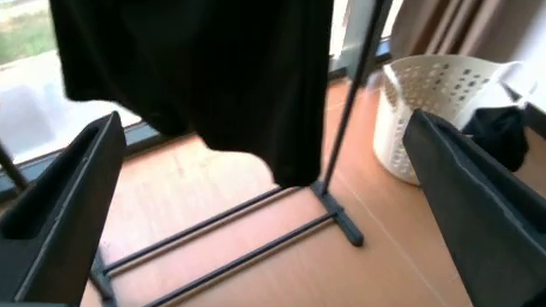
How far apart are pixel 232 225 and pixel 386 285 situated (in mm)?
494

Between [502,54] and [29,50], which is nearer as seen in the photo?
[29,50]

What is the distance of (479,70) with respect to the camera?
52.39 inches

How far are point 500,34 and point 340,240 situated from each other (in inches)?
38.43

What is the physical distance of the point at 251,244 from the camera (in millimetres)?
1209

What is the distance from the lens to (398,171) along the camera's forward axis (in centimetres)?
137.5

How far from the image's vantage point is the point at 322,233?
124.7 cm

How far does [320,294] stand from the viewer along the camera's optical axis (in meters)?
1.130

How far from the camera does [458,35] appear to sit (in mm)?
1467

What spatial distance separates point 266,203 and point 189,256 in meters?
0.308

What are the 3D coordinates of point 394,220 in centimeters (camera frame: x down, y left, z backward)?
(21.9, -39.3, -129.6)

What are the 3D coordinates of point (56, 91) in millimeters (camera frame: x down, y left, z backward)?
(-203, 714, -1187)

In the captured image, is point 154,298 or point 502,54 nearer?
point 154,298

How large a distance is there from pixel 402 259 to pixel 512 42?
35.63 inches

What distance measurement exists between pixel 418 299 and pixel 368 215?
28.6cm

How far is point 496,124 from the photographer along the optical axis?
3.730 feet

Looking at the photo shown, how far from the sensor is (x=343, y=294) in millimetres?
1136

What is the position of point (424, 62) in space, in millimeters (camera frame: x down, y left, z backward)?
(-327, -539, -1401)

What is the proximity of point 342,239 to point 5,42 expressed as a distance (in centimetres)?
115.9

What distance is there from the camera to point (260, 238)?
1.222m
